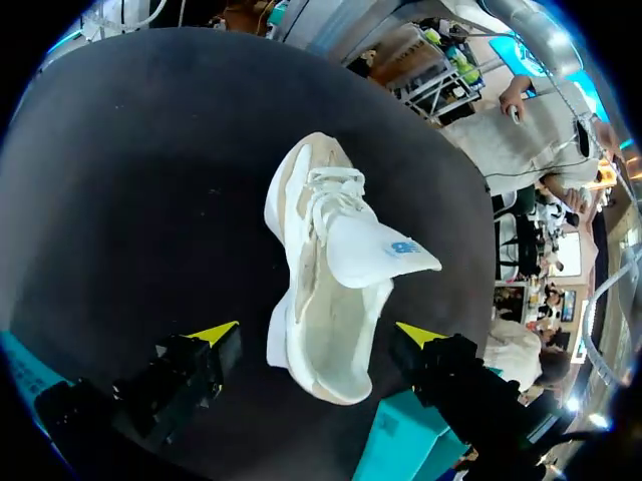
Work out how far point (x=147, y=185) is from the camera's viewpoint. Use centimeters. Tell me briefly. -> Point (x=147, y=185) is at a depth of 17.7 cm.
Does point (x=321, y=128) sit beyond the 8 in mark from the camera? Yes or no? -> yes
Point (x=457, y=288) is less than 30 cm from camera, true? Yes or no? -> no
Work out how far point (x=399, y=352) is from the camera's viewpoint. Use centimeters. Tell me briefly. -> From the lens, point (x=399, y=352) is about 8.5 cm away.
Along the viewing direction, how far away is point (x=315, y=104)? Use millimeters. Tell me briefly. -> Seen from the camera, point (x=315, y=104) lies at a depth of 286 mm.
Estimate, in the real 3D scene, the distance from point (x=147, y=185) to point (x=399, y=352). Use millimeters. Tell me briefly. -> The straight-line distance between point (x=147, y=185) and point (x=399, y=352) is 277 mm.
